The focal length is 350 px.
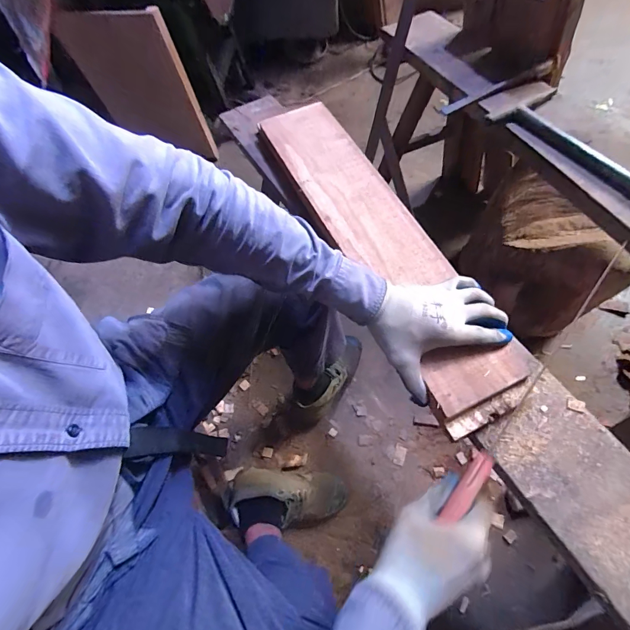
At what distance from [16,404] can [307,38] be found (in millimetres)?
1767

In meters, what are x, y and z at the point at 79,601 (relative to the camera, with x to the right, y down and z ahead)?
(-0.246, 0.299, 0.366)

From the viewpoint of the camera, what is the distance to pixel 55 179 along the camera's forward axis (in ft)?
0.82

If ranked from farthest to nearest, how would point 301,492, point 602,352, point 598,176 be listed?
point 602,352 → point 301,492 → point 598,176

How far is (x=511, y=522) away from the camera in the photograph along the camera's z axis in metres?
0.76

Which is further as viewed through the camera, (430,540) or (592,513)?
(592,513)

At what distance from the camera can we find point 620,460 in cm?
38.8

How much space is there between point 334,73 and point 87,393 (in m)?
1.74

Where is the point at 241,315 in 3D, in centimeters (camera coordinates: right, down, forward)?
(-11.0, 0.1, 52.5)

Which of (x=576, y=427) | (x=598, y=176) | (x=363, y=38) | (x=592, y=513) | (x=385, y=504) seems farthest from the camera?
(x=363, y=38)

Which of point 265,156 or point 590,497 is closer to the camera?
point 590,497

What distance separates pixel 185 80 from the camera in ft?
3.78

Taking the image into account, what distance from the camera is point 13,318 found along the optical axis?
0.725ft

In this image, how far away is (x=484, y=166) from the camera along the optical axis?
1150mm

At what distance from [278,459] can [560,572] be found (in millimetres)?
610

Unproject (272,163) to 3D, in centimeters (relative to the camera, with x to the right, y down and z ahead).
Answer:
(-8.1, -28.8, 66.4)

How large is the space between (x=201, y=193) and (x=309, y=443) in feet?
2.29

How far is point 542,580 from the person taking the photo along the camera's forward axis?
68.5cm

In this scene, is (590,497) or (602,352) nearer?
(590,497)

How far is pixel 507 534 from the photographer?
74.9 cm

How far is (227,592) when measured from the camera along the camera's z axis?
40.5 cm

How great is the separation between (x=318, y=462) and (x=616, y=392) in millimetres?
759

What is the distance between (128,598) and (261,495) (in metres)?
0.31
